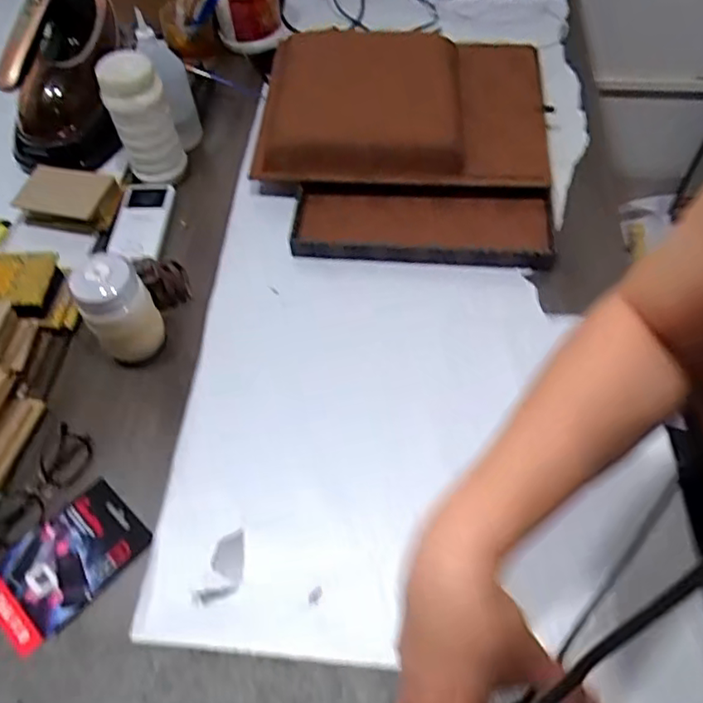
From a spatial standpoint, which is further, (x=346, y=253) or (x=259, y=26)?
(x=259, y=26)

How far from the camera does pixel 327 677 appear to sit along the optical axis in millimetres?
543

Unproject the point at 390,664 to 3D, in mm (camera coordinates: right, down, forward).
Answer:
(35, 280, 545)

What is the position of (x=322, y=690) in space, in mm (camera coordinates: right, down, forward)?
(-26, 298, 537)

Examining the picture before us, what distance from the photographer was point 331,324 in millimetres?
779

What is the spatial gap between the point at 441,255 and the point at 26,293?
524mm

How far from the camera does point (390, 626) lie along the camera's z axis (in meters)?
0.565

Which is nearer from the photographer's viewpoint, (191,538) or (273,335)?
(191,538)

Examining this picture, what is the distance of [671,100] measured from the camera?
1675 millimetres

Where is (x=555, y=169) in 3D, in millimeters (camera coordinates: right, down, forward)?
(302, -270, 903)

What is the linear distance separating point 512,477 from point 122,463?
49.2 centimetres

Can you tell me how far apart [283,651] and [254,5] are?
1.043 meters

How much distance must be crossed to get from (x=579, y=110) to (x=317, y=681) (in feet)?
2.991

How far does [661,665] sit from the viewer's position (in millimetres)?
545

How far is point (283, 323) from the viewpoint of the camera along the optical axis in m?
0.784

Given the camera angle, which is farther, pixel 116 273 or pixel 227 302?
pixel 227 302

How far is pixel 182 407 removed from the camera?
2.412 ft

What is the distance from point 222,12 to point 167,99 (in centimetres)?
27.0

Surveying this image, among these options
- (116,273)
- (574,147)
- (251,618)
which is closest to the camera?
(251,618)

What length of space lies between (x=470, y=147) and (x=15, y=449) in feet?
2.415

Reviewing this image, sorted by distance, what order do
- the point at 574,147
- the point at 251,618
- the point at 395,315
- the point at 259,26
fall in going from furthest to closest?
the point at 259,26
the point at 574,147
the point at 395,315
the point at 251,618

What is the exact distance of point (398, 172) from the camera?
905 mm

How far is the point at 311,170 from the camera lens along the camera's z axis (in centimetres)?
85.5
